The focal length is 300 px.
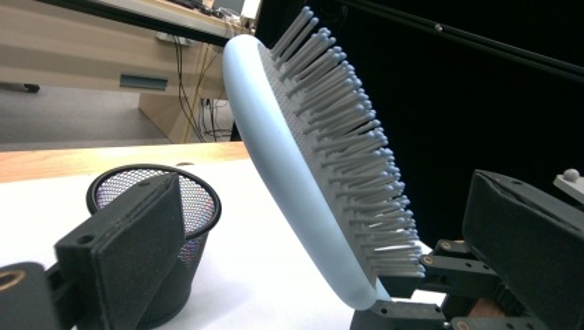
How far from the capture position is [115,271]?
6.0 cm

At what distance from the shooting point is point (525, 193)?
7.6 centimetres

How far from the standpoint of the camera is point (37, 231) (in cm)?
26.5

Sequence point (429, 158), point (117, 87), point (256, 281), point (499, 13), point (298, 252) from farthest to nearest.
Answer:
point (117, 87)
point (429, 158)
point (499, 13)
point (298, 252)
point (256, 281)

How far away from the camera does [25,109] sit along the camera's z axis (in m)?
1.496

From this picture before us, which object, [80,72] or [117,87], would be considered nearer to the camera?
[80,72]

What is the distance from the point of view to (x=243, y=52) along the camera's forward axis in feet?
0.314

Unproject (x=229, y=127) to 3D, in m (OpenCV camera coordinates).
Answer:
(-0.395, -0.238, 1.872)

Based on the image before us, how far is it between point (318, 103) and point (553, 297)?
0.080m

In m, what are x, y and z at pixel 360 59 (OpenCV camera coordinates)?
(0.304, -0.474, 1.339)

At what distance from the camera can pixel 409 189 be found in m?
1.252

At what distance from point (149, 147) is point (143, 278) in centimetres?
46.6

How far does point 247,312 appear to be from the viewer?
0.271 metres

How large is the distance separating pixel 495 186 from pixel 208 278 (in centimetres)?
26.8

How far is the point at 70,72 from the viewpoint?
117.4cm

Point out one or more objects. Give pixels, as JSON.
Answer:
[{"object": "mesh cup", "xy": [196, 200]}]

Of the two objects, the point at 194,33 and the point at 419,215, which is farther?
the point at 419,215

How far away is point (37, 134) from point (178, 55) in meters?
0.740
